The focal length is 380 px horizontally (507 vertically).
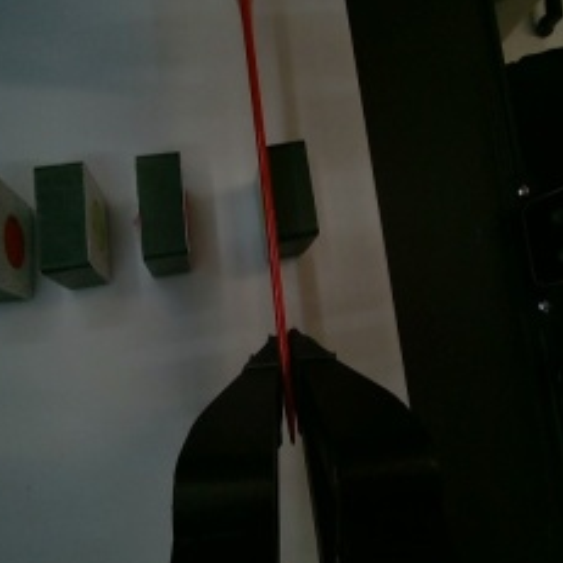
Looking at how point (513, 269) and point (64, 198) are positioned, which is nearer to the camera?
point (64, 198)

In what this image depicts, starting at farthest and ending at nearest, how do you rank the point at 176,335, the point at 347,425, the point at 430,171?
the point at 430,171, the point at 176,335, the point at 347,425

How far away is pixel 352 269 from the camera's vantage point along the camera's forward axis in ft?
0.685

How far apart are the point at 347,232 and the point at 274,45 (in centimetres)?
9.5

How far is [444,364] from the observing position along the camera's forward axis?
0.206m

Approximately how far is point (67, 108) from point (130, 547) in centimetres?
17.1

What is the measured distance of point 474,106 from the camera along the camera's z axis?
0.772 feet

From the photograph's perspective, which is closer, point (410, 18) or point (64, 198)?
point (64, 198)

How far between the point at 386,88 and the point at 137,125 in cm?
14.6

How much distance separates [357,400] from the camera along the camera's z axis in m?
0.089

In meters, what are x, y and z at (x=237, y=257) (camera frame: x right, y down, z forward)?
(-0.023, -0.010, 0.201)

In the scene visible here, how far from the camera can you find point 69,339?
18.3cm

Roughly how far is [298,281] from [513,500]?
14.5 centimetres

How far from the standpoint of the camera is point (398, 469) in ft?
0.234

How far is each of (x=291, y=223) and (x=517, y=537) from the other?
17.4 cm

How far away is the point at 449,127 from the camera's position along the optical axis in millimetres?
230

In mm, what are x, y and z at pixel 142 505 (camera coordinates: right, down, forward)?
(-66, 80, 175)

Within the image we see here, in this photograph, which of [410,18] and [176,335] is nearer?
[176,335]

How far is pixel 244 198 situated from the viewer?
8.09 inches

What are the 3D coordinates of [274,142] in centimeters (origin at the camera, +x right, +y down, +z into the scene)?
(-0.4, -5.9, 21.3)

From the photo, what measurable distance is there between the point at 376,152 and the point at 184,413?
152mm

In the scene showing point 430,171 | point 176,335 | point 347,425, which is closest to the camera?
point 347,425

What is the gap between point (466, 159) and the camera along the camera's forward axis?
22.8 cm
